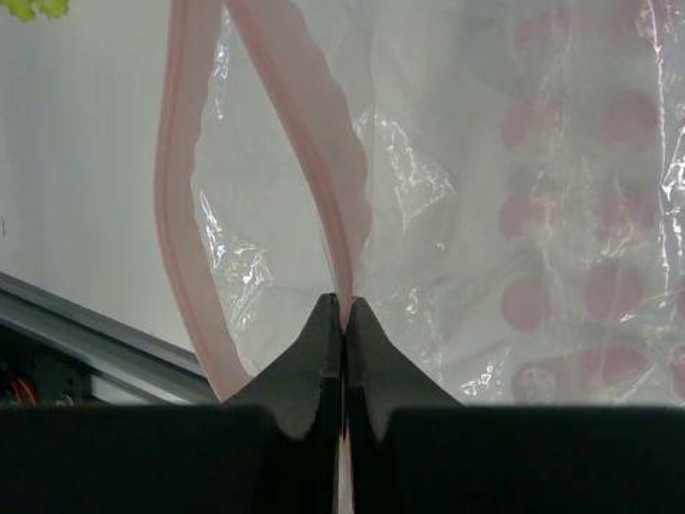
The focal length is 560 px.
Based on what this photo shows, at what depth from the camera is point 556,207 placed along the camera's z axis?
0.257 metres

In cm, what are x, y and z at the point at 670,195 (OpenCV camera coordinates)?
(14.2, -2.6, 23.6)

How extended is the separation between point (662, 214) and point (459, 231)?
3.58 inches

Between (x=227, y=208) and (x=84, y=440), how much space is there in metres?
0.302

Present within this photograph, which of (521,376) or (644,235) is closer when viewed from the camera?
(644,235)

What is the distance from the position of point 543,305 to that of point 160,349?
0.863ft

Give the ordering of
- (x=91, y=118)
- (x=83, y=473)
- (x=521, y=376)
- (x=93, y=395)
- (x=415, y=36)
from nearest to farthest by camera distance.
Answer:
(x=83, y=473)
(x=415, y=36)
(x=521, y=376)
(x=91, y=118)
(x=93, y=395)

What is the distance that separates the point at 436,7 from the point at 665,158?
0.389 feet

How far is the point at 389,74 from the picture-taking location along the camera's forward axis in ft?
0.860

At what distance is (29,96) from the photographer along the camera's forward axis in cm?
35.4

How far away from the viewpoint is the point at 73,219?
381 mm

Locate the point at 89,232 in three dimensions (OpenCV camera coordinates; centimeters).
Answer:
(-17.2, -1.7, 38.0)

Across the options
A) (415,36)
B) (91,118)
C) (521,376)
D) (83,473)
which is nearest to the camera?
(83,473)

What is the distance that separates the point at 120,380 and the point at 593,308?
1.106 ft

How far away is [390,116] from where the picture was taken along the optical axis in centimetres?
26.9

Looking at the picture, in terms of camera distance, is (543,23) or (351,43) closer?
(543,23)

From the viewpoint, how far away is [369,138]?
0.913 feet

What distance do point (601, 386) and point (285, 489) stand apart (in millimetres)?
269

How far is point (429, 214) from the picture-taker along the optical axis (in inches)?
11.09

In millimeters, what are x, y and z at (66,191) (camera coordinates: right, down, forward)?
(-185, -44, 373)

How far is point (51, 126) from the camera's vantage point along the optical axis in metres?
0.356

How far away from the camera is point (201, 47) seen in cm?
29.6

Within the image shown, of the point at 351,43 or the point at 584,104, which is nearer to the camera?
the point at 584,104
